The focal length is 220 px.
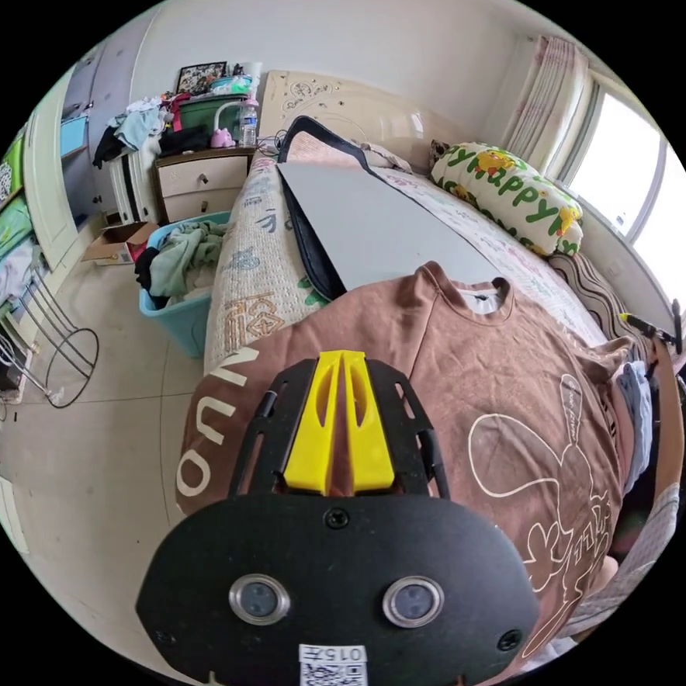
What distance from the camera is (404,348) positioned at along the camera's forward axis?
0.716 feet

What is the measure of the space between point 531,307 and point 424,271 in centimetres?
31.0

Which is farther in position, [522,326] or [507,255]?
[507,255]

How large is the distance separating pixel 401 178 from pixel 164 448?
1.64m

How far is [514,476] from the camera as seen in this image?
0.500 ft

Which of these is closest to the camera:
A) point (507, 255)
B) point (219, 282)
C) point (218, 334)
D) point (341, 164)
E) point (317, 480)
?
point (317, 480)

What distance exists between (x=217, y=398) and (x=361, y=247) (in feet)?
1.01

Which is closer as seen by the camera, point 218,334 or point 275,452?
point 275,452

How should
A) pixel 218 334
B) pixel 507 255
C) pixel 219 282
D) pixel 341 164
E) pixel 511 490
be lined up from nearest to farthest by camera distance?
pixel 511 490 < pixel 218 334 < pixel 219 282 < pixel 507 255 < pixel 341 164

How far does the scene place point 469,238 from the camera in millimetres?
597

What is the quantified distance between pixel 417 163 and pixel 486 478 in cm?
220.7

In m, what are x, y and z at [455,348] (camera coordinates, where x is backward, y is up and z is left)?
(-0.235, -0.006, -0.132)

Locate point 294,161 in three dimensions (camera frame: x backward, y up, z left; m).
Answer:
(-0.804, 0.861, 0.228)

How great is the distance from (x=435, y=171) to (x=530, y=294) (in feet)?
4.19

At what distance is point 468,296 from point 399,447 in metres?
0.33

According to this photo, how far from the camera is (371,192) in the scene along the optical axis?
2.066 feet

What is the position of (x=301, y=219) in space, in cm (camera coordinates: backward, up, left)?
(-39.3, 24.8, 8.3)

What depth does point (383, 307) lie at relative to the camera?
250 millimetres

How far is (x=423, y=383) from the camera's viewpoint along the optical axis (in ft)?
0.64

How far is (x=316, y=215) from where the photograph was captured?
40.4 centimetres

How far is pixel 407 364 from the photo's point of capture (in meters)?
0.21

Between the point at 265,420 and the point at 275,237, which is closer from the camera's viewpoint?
the point at 265,420

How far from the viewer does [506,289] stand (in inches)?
13.89
